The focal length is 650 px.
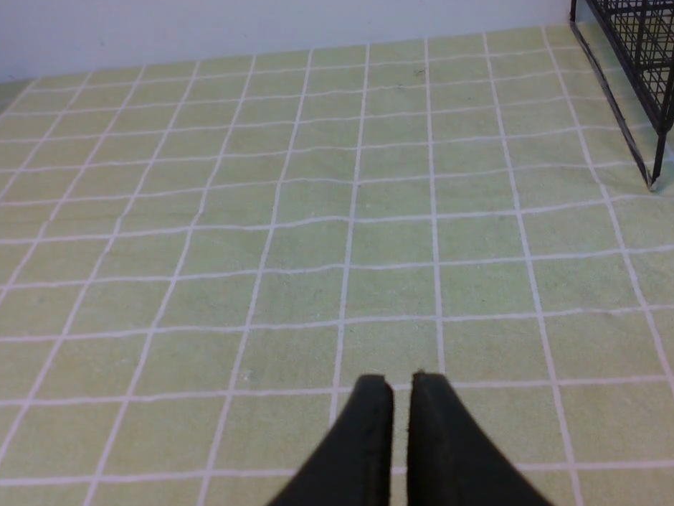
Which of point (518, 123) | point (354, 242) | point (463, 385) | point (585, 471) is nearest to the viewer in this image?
point (585, 471)

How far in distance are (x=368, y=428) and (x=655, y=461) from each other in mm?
200

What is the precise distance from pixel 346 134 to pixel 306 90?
7.6 cm

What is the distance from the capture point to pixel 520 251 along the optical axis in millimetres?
340

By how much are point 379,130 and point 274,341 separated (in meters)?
0.193

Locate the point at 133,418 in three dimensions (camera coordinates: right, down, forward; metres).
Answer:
(-0.089, 0.073, 0.293)

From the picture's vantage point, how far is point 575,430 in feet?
0.844

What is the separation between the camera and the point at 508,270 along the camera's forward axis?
0.330 m

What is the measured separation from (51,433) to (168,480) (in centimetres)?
6.3

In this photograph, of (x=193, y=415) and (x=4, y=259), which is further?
(x=4, y=259)

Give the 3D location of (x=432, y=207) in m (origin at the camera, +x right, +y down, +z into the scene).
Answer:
(0.056, -0.027, 0.377)

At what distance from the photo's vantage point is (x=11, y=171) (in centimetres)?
46.6

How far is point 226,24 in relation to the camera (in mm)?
547

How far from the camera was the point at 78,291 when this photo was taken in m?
0.361

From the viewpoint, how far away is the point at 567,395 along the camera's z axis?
27.0 centimetres

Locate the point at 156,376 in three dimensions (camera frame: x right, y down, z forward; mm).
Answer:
(-84, 58, 310)

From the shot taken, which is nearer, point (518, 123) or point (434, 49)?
point (518, 123)

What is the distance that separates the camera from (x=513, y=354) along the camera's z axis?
0.290 m

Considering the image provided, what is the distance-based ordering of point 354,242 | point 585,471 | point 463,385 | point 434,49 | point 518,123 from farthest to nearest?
point 434,49, point 518,123, point 354,242, point 463,385, point 585,471

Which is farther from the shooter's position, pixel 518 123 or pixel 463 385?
pixel 518 123

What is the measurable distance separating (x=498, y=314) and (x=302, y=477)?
0.795ft

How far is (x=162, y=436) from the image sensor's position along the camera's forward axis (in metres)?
0.284

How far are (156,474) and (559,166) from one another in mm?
280
